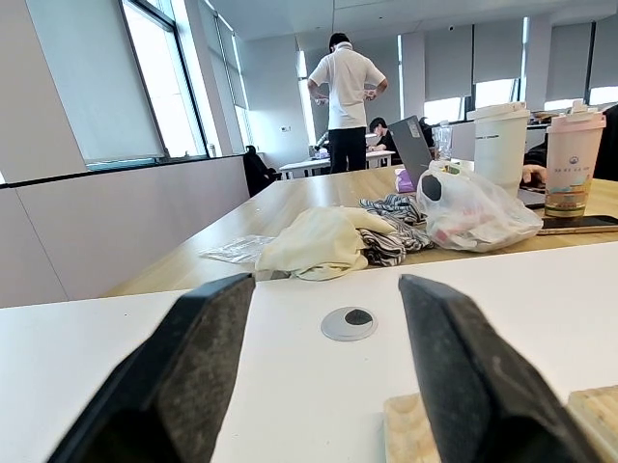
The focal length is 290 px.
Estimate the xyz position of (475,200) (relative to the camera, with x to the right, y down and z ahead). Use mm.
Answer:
(257, -89, 481)

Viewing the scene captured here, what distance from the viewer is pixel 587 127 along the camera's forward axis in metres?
0.49

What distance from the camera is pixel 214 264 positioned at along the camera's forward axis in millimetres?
529

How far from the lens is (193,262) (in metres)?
0.56

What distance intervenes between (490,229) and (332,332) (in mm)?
332

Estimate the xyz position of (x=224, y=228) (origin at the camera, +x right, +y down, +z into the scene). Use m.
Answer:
(-0.251, -0.070, 0.779)

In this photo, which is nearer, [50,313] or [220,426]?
[220,426]

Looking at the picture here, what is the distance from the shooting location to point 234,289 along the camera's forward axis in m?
0.08

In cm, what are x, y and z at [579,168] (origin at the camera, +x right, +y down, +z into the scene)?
(46.6, -15.4, 51.9)

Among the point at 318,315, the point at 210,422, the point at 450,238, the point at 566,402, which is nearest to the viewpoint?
the point at 210,422

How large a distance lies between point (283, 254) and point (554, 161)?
540 mm

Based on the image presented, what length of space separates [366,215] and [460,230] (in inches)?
6.21

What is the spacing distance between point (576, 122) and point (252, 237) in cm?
63.8

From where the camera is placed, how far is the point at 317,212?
465 millimetres

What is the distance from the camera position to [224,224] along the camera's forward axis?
2.670 ft

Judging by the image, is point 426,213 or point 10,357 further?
point 426,213

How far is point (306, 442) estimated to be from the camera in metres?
0.19

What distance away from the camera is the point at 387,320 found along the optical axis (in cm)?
29.8

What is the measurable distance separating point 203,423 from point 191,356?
0.64 inches

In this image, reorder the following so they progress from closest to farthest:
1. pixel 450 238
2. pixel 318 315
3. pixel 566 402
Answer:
pixel 566 402, pixel 318 315, pixel 450 238

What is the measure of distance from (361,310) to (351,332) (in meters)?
0.04

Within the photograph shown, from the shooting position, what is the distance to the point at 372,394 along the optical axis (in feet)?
0.71

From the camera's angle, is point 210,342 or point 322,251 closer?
point 210,342
